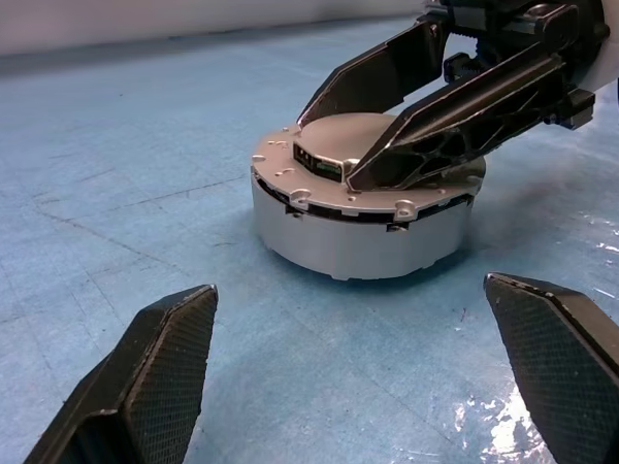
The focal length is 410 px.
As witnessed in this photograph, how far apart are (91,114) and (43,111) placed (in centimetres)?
3.8

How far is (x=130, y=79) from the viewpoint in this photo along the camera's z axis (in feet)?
1.23

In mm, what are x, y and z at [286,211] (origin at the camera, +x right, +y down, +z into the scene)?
(-8, -7, 141)

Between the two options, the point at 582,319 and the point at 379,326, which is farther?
the point at 379,326

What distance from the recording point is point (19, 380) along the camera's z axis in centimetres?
11.8

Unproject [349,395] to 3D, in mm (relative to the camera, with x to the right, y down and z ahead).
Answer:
(11, 47, 117)

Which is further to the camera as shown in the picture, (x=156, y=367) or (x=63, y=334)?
(x=63, y=334)

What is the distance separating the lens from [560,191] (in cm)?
21.7

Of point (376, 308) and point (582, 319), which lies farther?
point (376, 308)

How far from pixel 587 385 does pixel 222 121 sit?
274mm

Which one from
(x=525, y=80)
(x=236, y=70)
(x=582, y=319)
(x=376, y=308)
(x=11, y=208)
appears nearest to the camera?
(x=582, y=319)

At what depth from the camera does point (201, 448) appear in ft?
0.34

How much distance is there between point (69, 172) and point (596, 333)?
0.25m

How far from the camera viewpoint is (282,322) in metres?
0.14

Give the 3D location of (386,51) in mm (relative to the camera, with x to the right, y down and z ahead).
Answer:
(34, -79, 178)

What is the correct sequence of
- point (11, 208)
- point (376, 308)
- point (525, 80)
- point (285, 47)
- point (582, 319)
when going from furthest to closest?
point (285, 47) > point (11, 208) > point (376, 308) > point (525, 80) > point (582, 319)

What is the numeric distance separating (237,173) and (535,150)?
19.1 cm

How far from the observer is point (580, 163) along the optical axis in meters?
0.25

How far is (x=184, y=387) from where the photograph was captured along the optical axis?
86 millimetres

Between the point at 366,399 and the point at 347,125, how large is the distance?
106mm

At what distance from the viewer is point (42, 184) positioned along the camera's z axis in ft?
0.70

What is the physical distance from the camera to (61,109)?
0.31 m

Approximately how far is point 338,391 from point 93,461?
71mm
